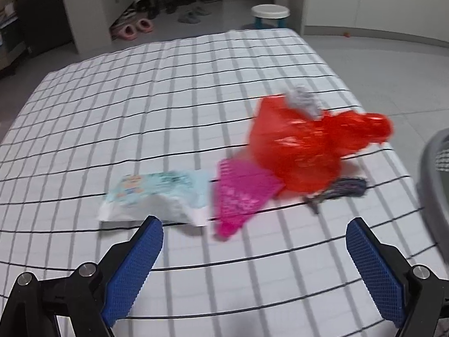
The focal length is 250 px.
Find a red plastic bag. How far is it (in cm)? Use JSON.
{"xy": [303, 151], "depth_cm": 22.2}
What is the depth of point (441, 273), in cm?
18.2
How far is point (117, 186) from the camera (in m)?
0.228
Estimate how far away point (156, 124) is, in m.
0.332
